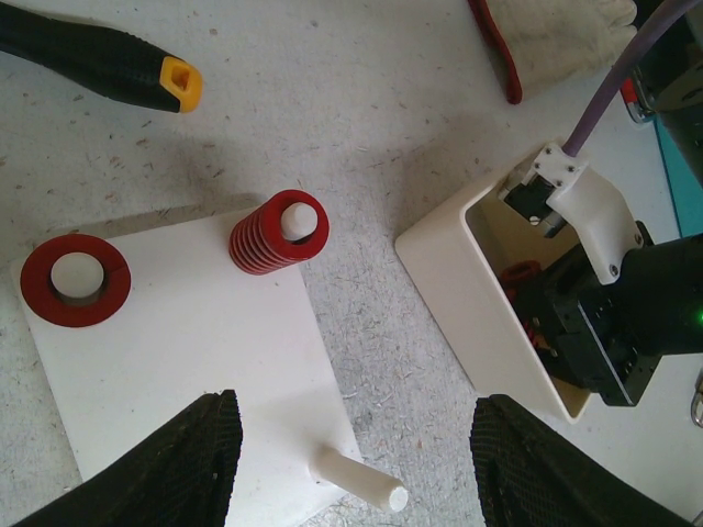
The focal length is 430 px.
- hey which is further back, the short red spring located at (75, 279) or the tall red spring located at (279, 233)
Reply in plain English.
- For the short red spring located at (75, 279) versus the tall red spring located at (279, 233), the deeper object is the tall red spring.
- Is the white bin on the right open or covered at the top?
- Open at the top
- Please estimate how far the short red spring located at (75, 279) lies from the white box located at (483, 296). (in centimetres) Reply in plain English.
- The straight-line distance between the short red spring located at (75, 279) and the white box located at (483, 296) is 19.5 centimeters.
- dist the tall red spring located at (279, 233) to the bare white peg located at (359, 479)? (in centimetres) Reply in plain English.
- Measured in 3D, the distance from the tall red spring located at (279, 233) to the bare white peg located at (359, 479) is 11.1 centimeters.
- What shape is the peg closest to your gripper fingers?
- It is a straight cylinder with a round end.
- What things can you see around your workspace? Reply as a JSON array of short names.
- ["white board with pegs", "red rings", "white bin", "black and yellow handle", "work glove", "black robot gripper", "purple cable"]
